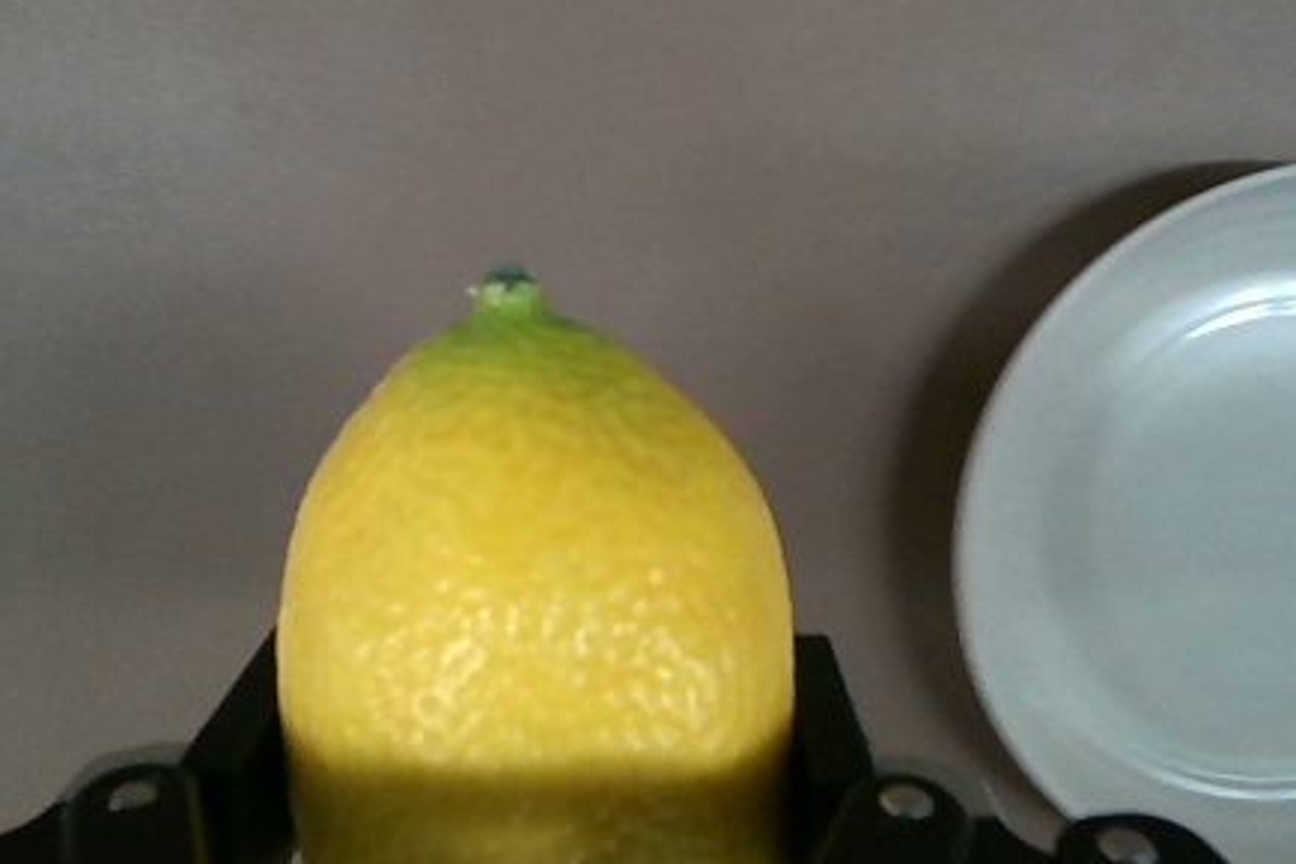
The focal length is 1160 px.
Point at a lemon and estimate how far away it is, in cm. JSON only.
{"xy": [537, 618], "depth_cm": 12.0}
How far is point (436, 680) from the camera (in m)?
0.120
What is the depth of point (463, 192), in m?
0.307
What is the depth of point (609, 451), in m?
0.131
